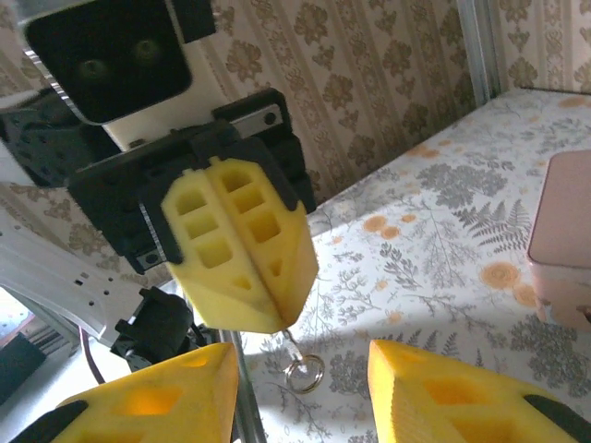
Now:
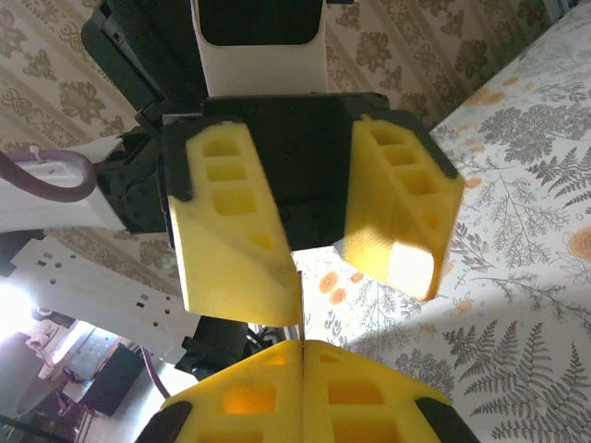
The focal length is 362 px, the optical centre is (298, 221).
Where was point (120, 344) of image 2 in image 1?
[19, 334]
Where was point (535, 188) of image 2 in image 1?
[458, 229]
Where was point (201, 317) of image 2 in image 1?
[144, 302]
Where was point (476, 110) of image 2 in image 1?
[415, 160]
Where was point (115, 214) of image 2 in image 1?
moved
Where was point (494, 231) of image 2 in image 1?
[424, 258]
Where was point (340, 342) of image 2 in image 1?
[277, 343]
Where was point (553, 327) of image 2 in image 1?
[464, 336]
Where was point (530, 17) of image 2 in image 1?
[462, 98]
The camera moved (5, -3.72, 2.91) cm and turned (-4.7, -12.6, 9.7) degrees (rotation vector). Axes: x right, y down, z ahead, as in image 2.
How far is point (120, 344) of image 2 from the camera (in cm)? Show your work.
In image 1: (19, 334)
Lens distortion: small
Corrected for the turn = (19, 334) rotated by (4.7, 12.6, -9.7) degrees = (150, 323)
Parallax in x = 150 - 120 = 30 px
Pixels from centre = 150 - 298 = -148 px
Depth = (focal length · move right - pixels from centre · move ahead) / parallax = (362 · 5 - (-148) · 2.91) / 30 = (1810 - (-430.68)) / 30 = 2240.68 / 30 = 74.7 cm
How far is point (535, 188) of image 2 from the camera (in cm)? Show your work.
In image 1: (458, 229)
Lens distortion: small
Corrected for the turn = (458, 229) rotated by (4.7, 12.6, -9.7) degrees = (562, 160)
Parallax in y = 160 - 188 = -28 px
Pixels from centre = 160 - 221 = -61 px
Depth = (focal length · move down - pixels from centre · move ahead) / parallax = (362 · (-3.72) - (-61) · 2.91) / (-28) = (-1346.64 - (-177.51)) / (-28) = -1169.13 / (-28) = 41.8 cm
